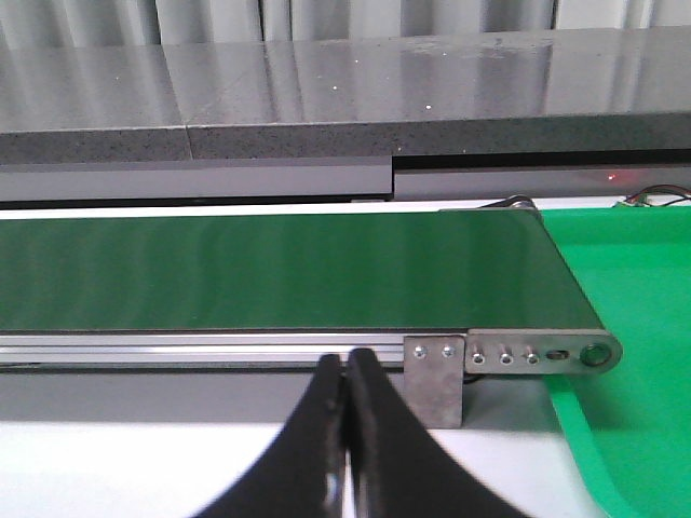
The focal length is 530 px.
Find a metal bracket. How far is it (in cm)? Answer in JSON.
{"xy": [433, 358], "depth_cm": 29.7}
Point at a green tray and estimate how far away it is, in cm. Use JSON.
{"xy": [624, 418], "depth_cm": 31.8}
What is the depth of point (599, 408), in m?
0.324
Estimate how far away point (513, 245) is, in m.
0.368
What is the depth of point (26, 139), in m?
0.589
